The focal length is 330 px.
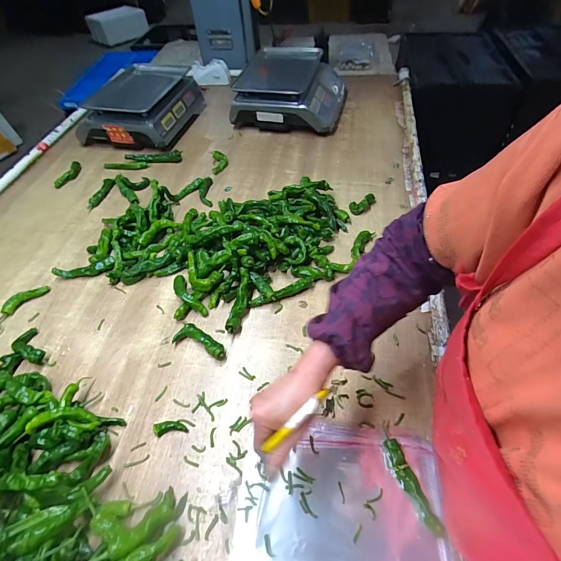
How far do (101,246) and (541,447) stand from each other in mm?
834

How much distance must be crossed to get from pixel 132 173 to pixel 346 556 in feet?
3.466

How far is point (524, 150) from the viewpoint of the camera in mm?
247

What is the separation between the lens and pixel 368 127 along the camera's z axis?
1100 millimetres

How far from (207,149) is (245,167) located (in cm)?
17.5

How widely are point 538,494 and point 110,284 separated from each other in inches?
30.05

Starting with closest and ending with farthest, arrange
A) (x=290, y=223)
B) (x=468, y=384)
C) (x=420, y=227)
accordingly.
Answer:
(x=468, y=384) → (x=420, y=227) → (x=290, y=223)

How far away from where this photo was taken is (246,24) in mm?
1445

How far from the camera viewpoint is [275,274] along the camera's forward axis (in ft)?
2.341

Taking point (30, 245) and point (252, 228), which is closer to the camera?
point (252, 228)

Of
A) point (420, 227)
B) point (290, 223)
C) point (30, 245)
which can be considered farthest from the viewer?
point (30, 245)

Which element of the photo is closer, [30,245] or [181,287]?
[181,287]

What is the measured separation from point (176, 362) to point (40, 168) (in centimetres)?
93.9

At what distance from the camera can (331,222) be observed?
2.514 ft

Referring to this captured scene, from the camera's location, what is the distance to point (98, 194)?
923mm

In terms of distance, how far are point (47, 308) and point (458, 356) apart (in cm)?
78.3

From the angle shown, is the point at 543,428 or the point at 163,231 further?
the point at 163,231

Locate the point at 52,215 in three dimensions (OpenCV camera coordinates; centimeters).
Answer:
(-64.7, -18.3, 92.3)

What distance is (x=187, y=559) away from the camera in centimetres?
42.9

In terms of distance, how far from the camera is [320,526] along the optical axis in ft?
1.433

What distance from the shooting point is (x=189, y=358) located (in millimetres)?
604

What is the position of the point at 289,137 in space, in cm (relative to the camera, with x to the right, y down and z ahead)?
(3.0, -47.4, 107.6)

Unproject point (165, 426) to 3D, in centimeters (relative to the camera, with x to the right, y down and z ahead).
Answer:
(-18.7, 23.6, 52.7)
